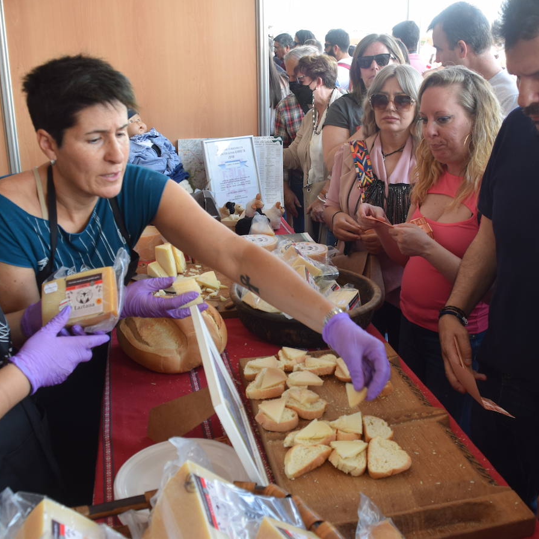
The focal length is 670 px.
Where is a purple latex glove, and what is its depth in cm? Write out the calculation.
Pixel: (55, 352)
Endpoints: (22, 371), (104, 334)
Apparent span = √((104 - 22)² + (371 - 334)²) = 90 px
Physical span ≈ 15.5 cm
Distance = focal length · physical span / apparent span = 670 · 15.5 / 90 = 115.4 cm
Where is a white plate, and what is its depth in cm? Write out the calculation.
Pixel: (165, 452)
Endpoints: (115, 475), (238, 457)
Apparent span = √((238 - 115)² + (475 - 457)²) = 124 px
Physical span ≈ 21.8 cm
Distance = focal length · physical span / apparent span = 670 · 21.8 / 124 = 117.8 cm
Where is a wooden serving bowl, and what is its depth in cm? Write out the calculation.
Pixel: (300, 331)
Endpoints: (245, 328), (381, 298)
Apparent span = √((381 - 245)² + (328 - 298)²) = 139 px
Physical span ≈ 33.8 cm
Distance = focal length · physical span / apparent span = 670 · 33.8 / 139 = 162.9 cm
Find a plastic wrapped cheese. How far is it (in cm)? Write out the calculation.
Pixel: (82, 297)
Endpoints: (40, 301), (117, 293)
Apparent span = √((117 - 40)² + (301 - 293)²) = 77 px
Physical span ≈ 14.5 cm
Distance = focal length · physical span / apparent span = 670 · 14.5 / 77 = 126.2 cm
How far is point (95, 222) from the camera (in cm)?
155.2
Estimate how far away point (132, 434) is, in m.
1.31
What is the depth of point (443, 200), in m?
1.91
